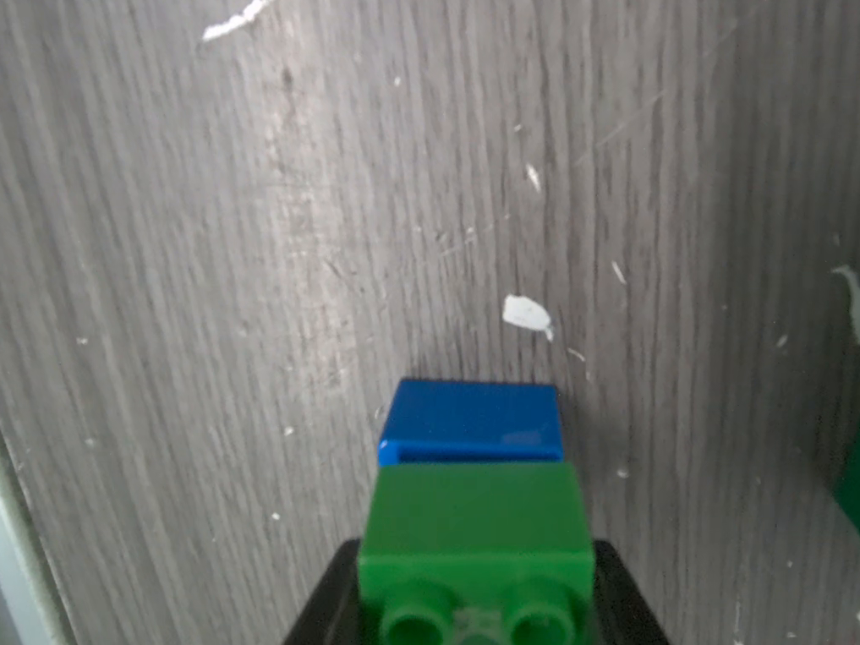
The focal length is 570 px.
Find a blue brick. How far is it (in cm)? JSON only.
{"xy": [452, 421], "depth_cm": 9.8}
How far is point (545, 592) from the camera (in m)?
0.07
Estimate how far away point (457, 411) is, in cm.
10.1
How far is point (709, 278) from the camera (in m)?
0.10
